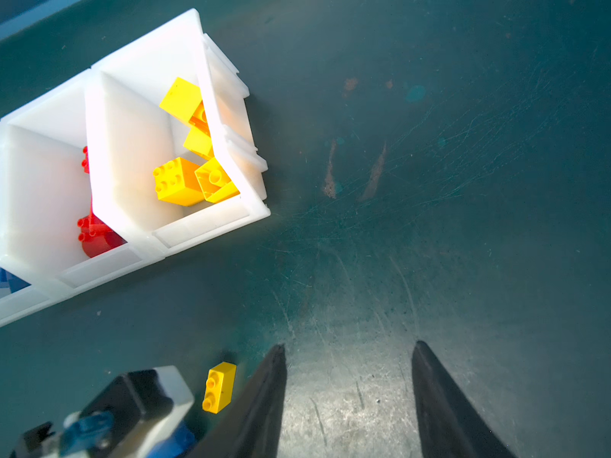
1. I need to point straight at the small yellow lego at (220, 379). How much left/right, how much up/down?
Left by 10.9 centimetres; down by 14.3 centimetres
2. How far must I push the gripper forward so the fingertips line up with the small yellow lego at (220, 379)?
8.5 centimetres
